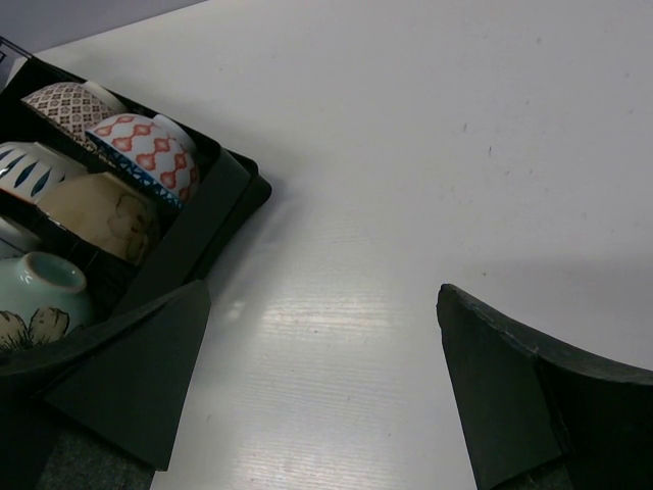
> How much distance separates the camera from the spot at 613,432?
about 0.055 m
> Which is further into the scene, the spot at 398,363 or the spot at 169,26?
the spot at 169,26
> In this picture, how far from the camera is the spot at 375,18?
about 0.485 m
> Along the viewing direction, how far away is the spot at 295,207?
about 0.440 m
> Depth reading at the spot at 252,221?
about 0.454 m
